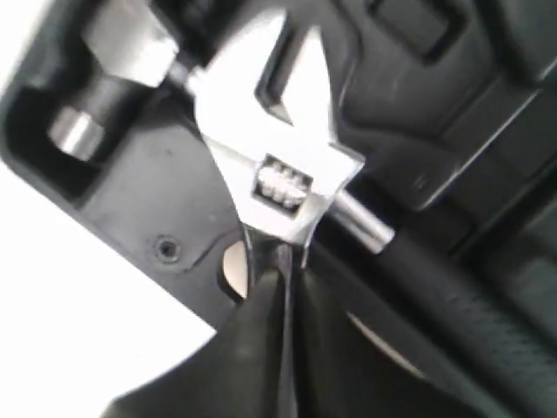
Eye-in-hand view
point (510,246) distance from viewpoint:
0.147 m
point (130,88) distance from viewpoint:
0.139 m
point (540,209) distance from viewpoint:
0.143 m
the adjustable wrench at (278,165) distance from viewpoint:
0.125 m
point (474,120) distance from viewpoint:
0.137 m
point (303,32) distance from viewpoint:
0.128 m
